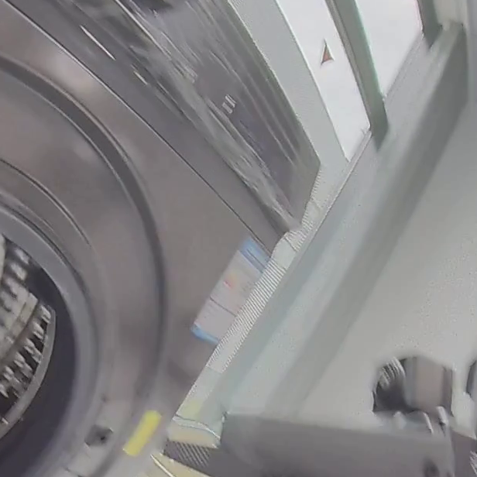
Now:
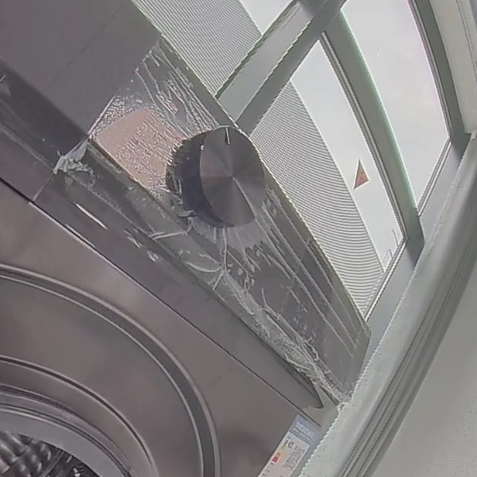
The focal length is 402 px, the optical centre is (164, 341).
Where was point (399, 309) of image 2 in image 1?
[362, 195]
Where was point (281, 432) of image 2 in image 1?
[230, 250]
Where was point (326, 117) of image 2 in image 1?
out of view
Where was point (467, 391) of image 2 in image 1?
[427, 280]
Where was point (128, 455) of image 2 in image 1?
[77, 253]
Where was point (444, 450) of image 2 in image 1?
[403, 336]
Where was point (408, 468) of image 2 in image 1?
[368, 352]
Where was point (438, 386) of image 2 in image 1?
[399, 274]
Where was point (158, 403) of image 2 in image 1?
[104, 197]
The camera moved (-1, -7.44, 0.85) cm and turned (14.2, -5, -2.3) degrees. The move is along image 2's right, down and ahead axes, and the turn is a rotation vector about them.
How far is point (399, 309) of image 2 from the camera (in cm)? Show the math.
Match in image 1: (362, 195)
Lens distortion: too large to triangulate
Depth ≈ 181.2 cm
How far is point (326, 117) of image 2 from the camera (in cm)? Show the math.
Match in image 1: out of view, so can't triangulate
Depth ≈ 127.4 cm
